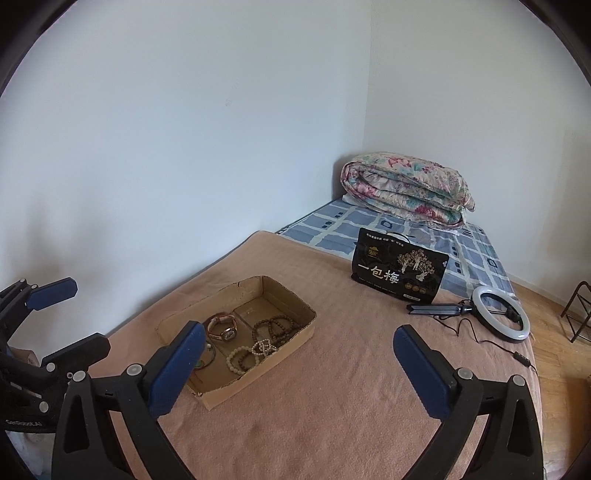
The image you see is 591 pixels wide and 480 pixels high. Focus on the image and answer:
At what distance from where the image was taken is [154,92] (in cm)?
29.1

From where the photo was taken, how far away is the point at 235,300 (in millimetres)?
462

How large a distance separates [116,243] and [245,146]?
1.392 feet

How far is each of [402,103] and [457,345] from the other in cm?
151.6

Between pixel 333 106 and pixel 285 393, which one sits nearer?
pixel 285 393

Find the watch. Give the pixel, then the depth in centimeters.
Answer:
[222, 328], 41.9 centimeters

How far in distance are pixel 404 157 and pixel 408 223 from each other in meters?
0.369

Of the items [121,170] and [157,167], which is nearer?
[121,170]

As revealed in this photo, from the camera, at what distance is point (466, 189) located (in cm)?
87.3

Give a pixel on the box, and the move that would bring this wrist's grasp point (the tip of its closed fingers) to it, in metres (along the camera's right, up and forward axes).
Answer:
(266, 365), offset (-0.050, -0.135, 0.199)

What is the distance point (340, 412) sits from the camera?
0.291m

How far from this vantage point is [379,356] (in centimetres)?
38.9

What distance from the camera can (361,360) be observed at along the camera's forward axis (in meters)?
0.383

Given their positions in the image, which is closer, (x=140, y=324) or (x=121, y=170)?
(x=121, y=170)

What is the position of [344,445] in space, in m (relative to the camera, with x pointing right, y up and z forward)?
(0.068, -0.275, 0.240)

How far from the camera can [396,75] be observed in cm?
108.3

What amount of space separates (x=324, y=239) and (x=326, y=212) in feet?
1.037

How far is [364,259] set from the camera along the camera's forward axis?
55.7cm

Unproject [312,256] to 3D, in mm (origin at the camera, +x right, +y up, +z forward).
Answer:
(45, 2, 681)
